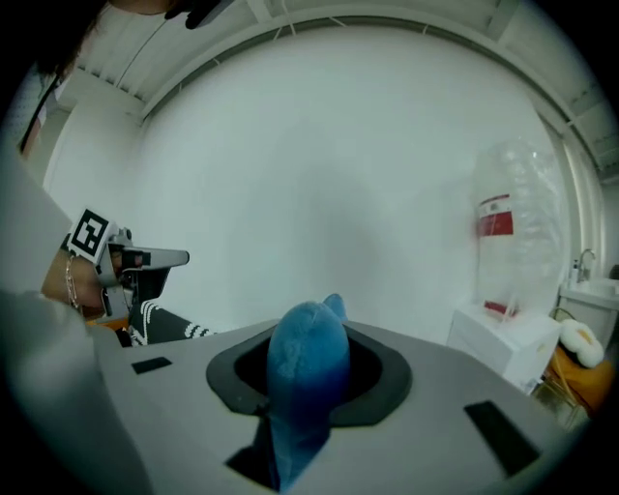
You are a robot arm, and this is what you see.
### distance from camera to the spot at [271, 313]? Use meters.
About 0.500 meters from the camera.

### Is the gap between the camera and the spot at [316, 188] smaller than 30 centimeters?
Nope.

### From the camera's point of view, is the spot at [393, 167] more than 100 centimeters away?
Nope.

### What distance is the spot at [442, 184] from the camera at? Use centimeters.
It's roughly 38.0 centimeters from the lens.

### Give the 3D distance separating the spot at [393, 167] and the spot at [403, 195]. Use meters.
The distance is about 0.102 meters.

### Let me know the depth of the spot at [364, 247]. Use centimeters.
About 44.0 centimeters.

